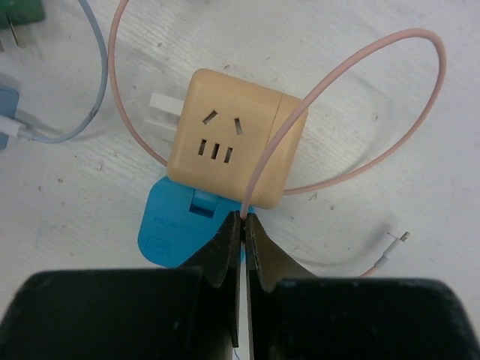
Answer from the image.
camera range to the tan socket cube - 5 in
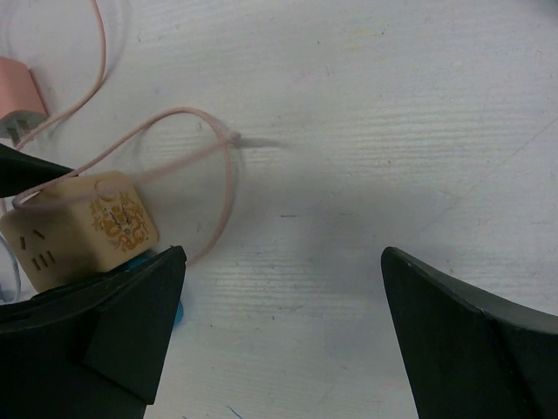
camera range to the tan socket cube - 7 in
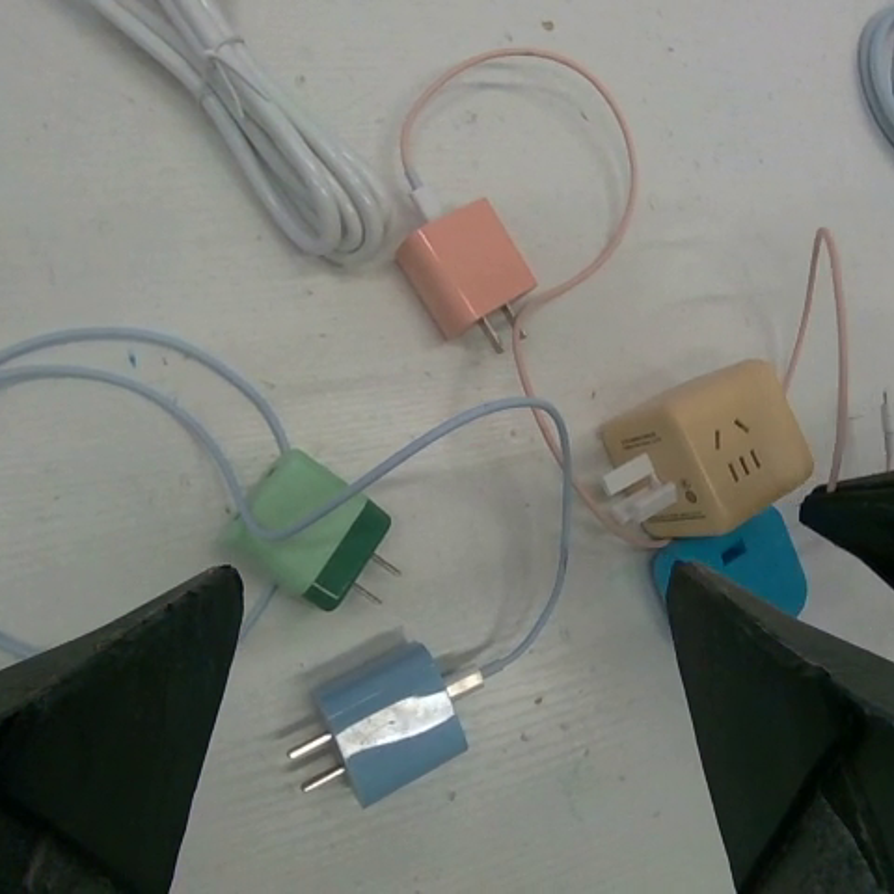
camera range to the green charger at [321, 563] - 10 in
